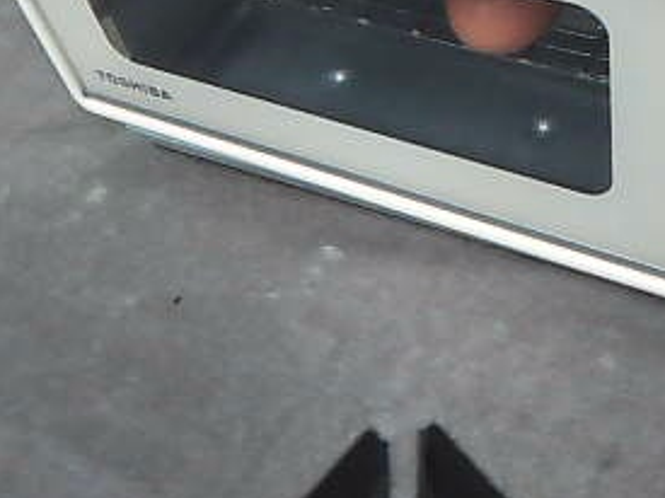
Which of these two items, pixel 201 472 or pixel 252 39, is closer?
pixel 201 472

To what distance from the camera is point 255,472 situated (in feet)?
1.361

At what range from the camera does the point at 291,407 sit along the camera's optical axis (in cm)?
42.8

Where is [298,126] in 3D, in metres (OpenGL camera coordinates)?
(-0.014, 0.050, -0.444)

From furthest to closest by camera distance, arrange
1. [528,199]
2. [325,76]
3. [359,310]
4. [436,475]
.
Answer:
[325,76]
[359,310]
[528,199]
[436,475]

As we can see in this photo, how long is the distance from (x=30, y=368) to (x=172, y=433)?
0.075m

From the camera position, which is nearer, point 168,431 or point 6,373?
point 168,431

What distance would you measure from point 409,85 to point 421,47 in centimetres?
2.3

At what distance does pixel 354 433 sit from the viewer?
0.415m

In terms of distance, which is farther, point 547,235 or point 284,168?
point 284,168

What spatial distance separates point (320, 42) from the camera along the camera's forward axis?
521 mm

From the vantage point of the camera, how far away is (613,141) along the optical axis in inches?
13.57

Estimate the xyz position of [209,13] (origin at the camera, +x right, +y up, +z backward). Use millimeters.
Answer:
(-61, 117, -539)

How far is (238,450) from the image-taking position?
0.421 meters

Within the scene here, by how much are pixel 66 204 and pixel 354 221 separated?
0.461ft

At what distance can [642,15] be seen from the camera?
29.4cm

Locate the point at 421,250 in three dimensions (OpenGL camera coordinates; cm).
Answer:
(3.8, -0.1, -45.8)

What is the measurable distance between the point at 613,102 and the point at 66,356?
0.256 metres

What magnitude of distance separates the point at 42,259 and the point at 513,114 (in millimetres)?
221

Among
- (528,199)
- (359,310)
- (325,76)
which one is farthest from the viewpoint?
(325,76)

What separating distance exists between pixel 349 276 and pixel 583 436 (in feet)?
0.393

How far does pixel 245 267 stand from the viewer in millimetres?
473

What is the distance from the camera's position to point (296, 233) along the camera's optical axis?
47.9cm
